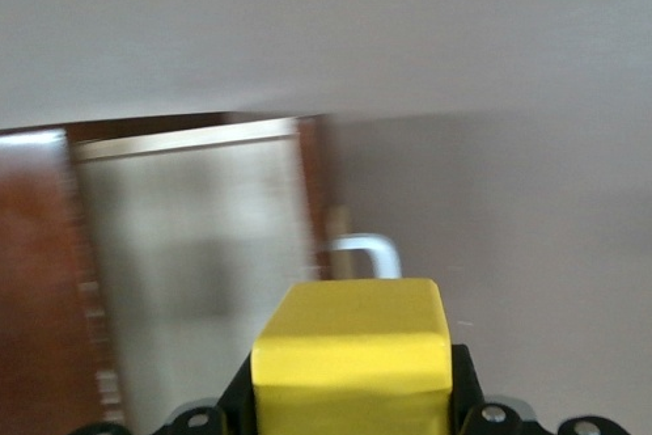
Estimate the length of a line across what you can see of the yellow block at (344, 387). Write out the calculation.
Physical size ≈ 5.2 cm
Endpoints: (253, 387), (452, 387)
Apparent size = 452 − 253 = 199 px
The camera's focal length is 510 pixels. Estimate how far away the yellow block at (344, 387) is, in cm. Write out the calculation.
Depth = focal length × physical size ÷ apparent size = 510 × 5.2 ÷ 199 = 13.3 cm
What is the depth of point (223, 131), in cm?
30.2
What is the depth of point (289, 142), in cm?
30.4
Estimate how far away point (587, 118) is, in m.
0.437
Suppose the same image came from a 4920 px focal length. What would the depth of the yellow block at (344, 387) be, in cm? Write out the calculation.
Depth = focal length × physical size ÷ apparent size = 4920 × 5.2 ÷ 199 = 128.6 cm
